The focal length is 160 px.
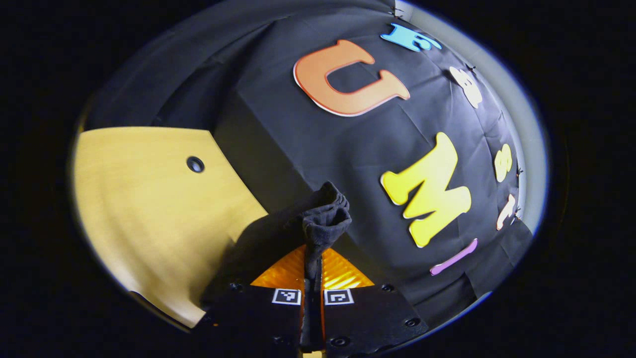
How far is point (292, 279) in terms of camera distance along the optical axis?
0.241 feet

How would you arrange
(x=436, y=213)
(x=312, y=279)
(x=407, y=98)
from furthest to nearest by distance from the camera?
(x=436, y=213) → (x=407, y=98) → (x=312, y=279)

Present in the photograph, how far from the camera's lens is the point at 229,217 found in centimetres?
32.3

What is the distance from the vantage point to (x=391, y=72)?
1.109 ft

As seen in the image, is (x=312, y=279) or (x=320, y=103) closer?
(x=312, y=279)

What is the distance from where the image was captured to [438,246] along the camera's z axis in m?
0.42

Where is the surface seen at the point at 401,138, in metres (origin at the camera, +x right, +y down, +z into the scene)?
(0.234, -0.133, 0.380)

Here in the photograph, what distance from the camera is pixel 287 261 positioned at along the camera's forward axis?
94mm

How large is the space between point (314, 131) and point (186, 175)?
337 mm

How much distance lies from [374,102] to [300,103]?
20.0 cm

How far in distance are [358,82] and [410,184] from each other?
0.36 metres

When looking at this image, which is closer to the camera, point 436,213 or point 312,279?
point 312,279

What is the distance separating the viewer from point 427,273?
0.47 meters

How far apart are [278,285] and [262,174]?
0.40 meters

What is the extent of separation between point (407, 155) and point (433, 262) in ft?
1.73

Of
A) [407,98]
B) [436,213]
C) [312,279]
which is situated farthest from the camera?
[436,213]

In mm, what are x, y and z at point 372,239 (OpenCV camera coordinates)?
(174, 205, 444)

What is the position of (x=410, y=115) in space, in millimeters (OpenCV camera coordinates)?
(270, -215, 364)

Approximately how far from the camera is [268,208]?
469 millimetres

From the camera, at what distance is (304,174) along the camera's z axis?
16.39 inches

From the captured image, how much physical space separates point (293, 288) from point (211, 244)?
9.94 inches

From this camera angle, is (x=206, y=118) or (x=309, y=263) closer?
(x=309, y=263)

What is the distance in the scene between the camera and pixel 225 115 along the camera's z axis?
396mm
